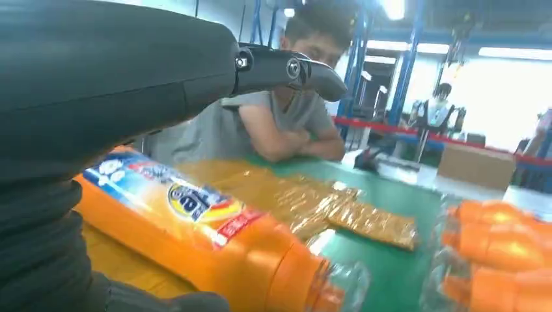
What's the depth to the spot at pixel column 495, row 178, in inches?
34.8 in.
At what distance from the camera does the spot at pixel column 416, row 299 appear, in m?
0.252 m.
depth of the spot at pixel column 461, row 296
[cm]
22.3 cm.
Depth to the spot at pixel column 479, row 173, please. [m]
0.901 m.
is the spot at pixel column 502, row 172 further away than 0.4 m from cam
Yep.
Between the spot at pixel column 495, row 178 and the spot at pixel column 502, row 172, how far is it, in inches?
1.1 in.
